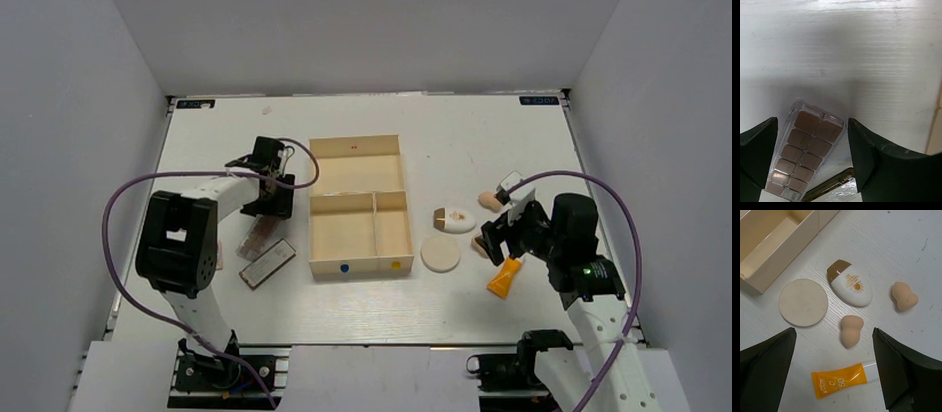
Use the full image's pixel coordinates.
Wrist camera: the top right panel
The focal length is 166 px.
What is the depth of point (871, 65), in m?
0.123
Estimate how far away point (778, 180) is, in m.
0.179
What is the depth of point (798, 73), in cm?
13.3
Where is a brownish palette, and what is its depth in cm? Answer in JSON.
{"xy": [806, 155], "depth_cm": 15.9}
